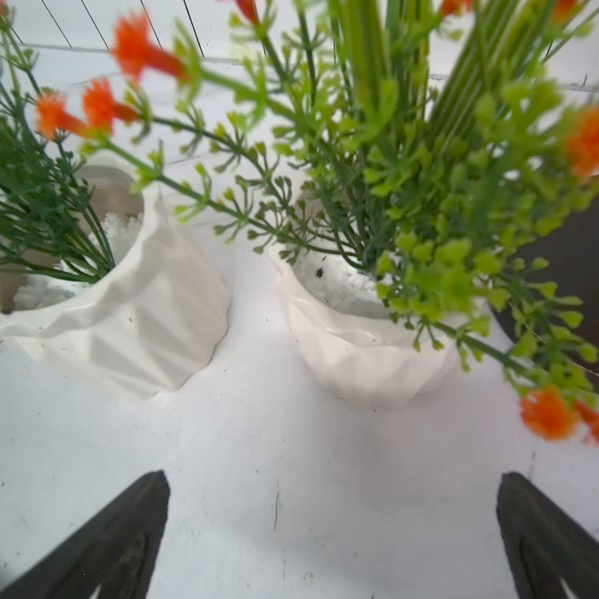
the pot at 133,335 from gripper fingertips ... 10 cm
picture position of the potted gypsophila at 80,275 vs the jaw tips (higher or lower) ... higher
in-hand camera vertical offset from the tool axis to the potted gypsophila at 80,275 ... 3 cm up
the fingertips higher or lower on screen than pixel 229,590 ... higher
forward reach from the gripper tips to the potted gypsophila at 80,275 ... 7 cm
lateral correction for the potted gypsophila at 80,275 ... left
